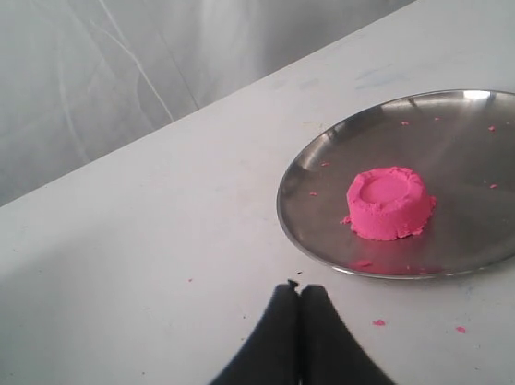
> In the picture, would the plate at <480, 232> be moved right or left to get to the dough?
Left
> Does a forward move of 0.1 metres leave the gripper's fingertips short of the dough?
Yes
